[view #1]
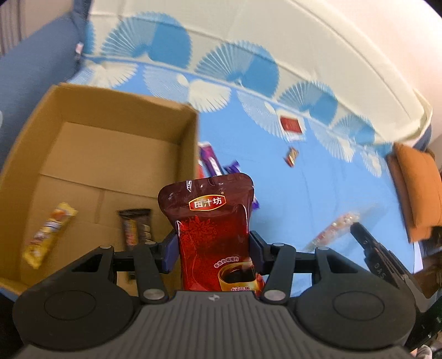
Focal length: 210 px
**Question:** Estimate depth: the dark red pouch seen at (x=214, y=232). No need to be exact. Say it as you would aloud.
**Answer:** thirteen centimetres

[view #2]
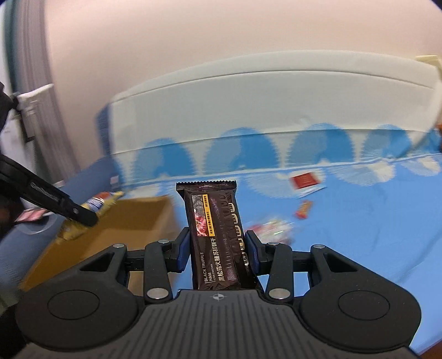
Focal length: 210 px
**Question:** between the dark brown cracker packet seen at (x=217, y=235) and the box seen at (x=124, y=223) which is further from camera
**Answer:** the box

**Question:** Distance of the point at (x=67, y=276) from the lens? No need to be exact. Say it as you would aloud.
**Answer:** five centimetres

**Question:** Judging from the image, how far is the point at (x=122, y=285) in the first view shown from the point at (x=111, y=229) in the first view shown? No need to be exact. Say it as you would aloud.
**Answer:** nine centimetres

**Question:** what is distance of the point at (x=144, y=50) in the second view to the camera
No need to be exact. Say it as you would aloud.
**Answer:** seventy-four centimetres

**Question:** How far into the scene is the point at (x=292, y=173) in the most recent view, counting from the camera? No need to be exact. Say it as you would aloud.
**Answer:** sixty-seven centimetres

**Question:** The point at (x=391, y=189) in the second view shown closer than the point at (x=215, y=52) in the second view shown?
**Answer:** yes

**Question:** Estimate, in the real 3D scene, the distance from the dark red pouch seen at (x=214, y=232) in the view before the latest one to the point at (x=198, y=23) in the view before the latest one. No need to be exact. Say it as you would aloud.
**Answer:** fifty-seven centimetres

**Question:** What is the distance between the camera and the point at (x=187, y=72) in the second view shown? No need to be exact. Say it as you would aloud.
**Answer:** sixty-seven centimetres

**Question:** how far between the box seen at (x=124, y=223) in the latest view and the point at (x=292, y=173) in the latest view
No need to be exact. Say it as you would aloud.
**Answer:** fifty-six centimetres

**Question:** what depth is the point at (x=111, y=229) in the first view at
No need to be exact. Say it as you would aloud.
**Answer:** thirty centimetres

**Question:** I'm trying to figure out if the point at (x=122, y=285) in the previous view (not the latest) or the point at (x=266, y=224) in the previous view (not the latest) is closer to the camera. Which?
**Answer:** the point at (x=122, y=285) in the previous view (not the latest)

